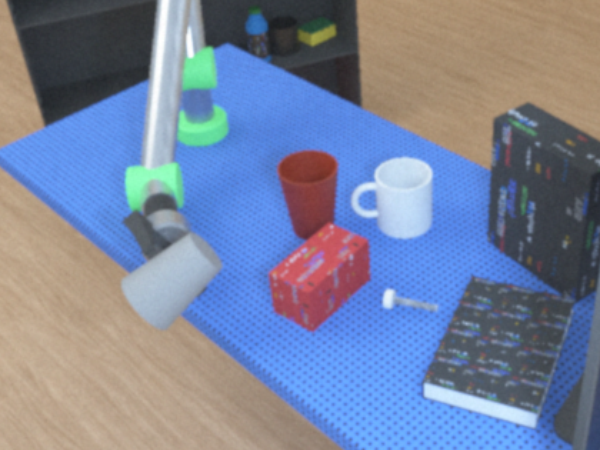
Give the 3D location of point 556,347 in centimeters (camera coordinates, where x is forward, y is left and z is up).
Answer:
(108.1, -30.6, -14.6)

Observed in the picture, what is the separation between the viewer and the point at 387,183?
1337 millimetres

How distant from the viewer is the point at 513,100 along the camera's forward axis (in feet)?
9.098

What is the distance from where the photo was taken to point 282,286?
3.822ft

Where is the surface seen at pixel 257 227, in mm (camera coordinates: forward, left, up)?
(1359, 63, -4)

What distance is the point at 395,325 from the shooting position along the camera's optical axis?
117.4 centimetres

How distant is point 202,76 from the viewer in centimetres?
147.4

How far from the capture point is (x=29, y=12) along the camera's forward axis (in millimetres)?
2249

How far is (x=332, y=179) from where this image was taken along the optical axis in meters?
1.260

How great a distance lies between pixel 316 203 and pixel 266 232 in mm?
113

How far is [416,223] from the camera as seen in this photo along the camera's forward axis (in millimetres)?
1297

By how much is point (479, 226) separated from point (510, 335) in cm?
25.0

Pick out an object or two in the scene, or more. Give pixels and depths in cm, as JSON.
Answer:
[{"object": "mug", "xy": [396, 205], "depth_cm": 127.6}, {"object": "box", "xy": [320, 276], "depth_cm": 115.5}, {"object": "book", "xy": [500, 352], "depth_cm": 108.3}]
